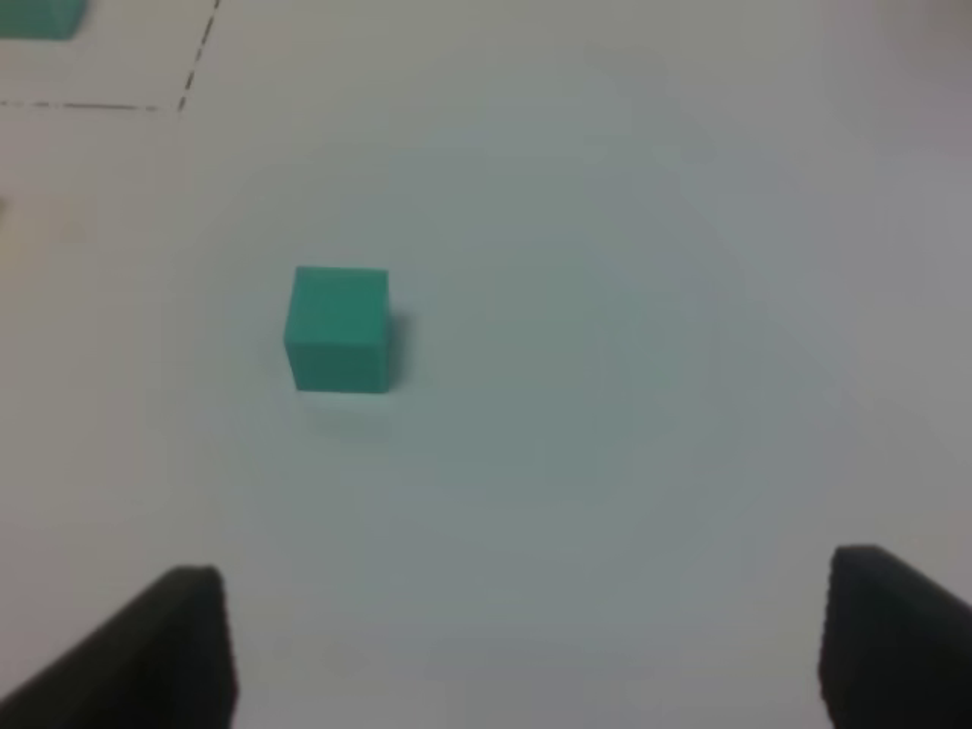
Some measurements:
Question: What does the teal block measure across in mm?
Answer: 43

Question: What depth does the camera see the teal block at in mm?
Answer: 377

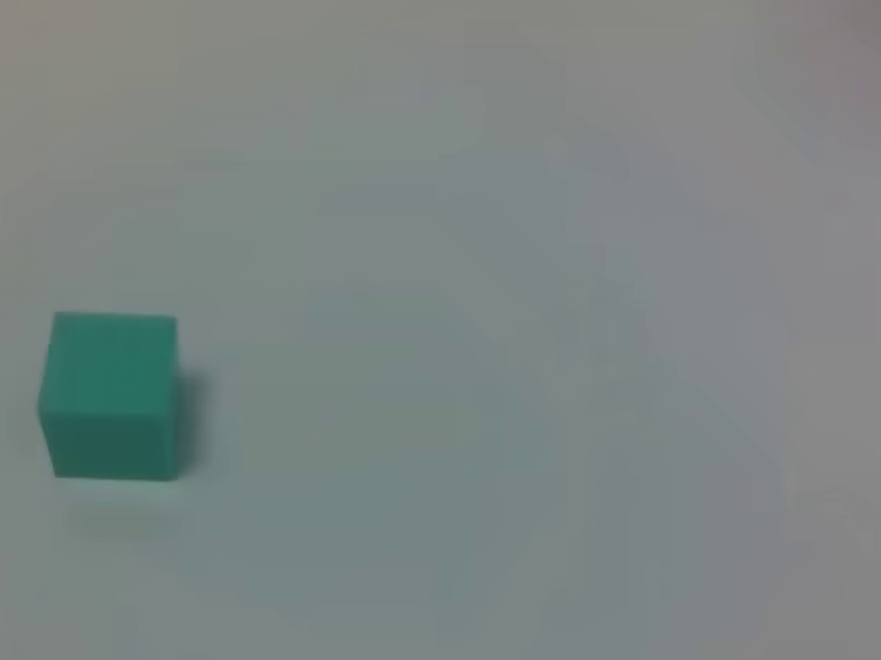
Question: What does the loose teal block measure across in mm?
Answer: 42

Question: What depth does the camera see the loose teal block at in mm?
Answer: 377

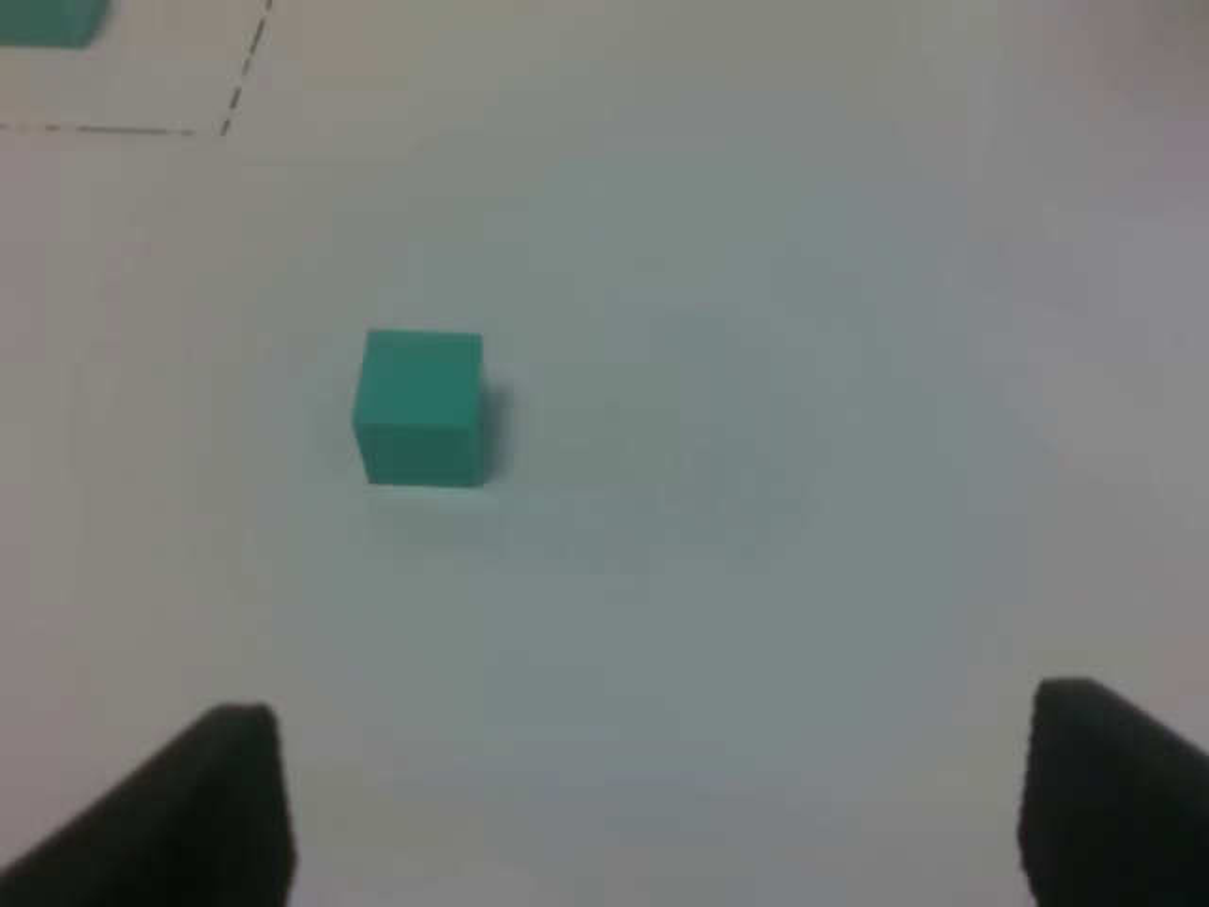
Question: What depth does the camera see the loose teal block at in mm?
Answer: 377

